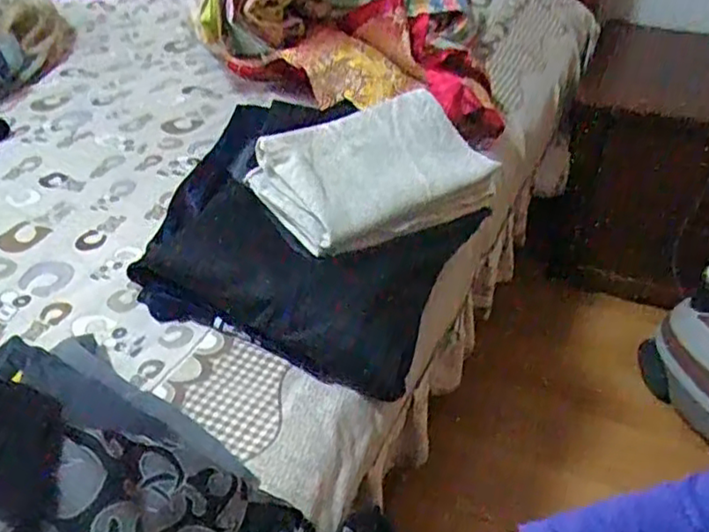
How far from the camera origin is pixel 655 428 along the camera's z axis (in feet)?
3.938

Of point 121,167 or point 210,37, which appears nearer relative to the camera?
point 121,167

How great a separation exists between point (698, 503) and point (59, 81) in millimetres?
1112

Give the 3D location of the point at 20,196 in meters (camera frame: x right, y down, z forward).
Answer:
(-0.429, -0.089, 0.861)

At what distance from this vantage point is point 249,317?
0.670m

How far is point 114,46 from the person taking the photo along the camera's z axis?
4.147ft

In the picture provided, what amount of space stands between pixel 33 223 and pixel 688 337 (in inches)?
41.06

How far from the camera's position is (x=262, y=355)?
26.28 inches

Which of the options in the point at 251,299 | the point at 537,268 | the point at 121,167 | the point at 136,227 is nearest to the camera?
the point at 251,299

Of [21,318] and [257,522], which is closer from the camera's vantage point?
[257,522]

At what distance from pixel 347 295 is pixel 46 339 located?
0.313 m

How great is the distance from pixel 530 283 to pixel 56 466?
937 millimetres

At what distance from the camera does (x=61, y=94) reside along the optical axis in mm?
1109

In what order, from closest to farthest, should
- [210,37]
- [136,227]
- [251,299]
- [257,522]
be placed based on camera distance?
[257,522] < [251,299] < [136,227] < [210,37]

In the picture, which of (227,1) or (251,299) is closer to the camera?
(251,299)

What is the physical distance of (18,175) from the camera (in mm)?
906

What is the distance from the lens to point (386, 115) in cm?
78.4

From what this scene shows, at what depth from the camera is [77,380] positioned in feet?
1.819

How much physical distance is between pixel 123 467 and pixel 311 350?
0.230m

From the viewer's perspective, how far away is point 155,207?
0.835 m

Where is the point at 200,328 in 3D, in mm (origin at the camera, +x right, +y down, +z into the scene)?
(-160, 66, 695)

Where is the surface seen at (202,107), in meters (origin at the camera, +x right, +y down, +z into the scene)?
(-0.242, -0.252, 1.062)

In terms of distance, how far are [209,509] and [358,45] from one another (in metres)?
0.737
